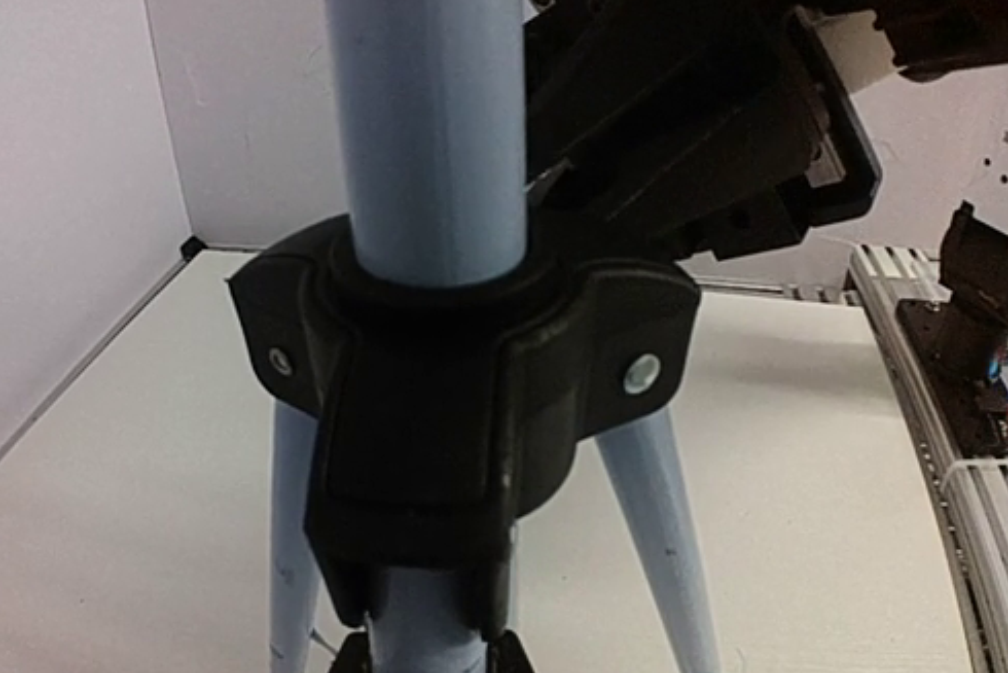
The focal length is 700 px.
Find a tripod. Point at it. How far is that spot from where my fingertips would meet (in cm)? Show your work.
Where the fingertips would meet: pixel (433, 663), depth ≈ 9.3 cm
Tripod: pixel (443, 338), depth ≈ 6.6 cm
Forward = object depth − fingertip depth = 6.6 − 9.3 = -2.7 cm
Right of the fingertips ≈ 0.1 cm
Down from the fingertips ≈ -4.9 cm
Straight-line distance = √(forward² + right² + down²) = √((-2.7)² + 0.1² + (-4.9)²) = 5.6 cm
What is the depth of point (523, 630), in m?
0.360
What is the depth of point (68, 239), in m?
0.596
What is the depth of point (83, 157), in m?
0.600
